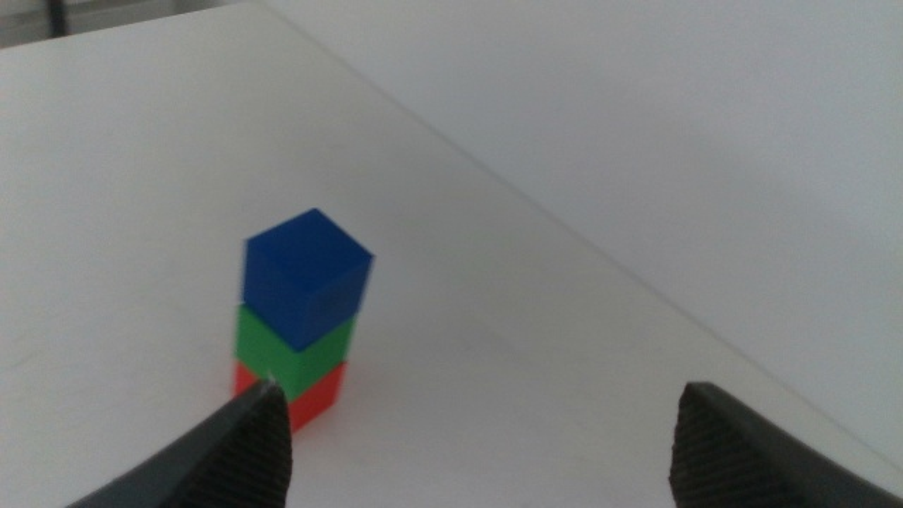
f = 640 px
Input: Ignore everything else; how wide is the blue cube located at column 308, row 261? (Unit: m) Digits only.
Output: 0.073
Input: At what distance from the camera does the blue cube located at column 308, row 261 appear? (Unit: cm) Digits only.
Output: 34.9
